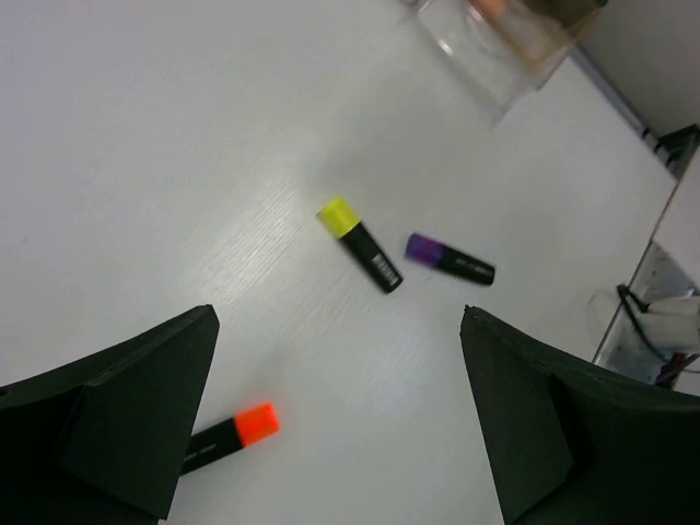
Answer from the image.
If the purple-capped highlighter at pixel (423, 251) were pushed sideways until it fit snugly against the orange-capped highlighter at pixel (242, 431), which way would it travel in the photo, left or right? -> left
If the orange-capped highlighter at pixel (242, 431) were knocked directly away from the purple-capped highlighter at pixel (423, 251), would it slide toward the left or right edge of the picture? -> left
